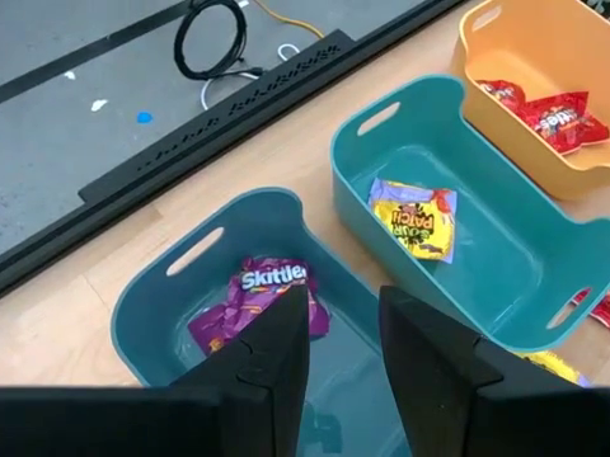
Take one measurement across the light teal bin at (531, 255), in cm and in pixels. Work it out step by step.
Actual size ≈ 20.9 cm
Opposite edges: (355, 117), (582, 318)
Apparent size = √((582 − 355)² + (318 − 117)²) = 303 px
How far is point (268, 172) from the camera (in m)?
0.374
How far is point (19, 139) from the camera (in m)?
1.331
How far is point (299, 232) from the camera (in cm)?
29.9
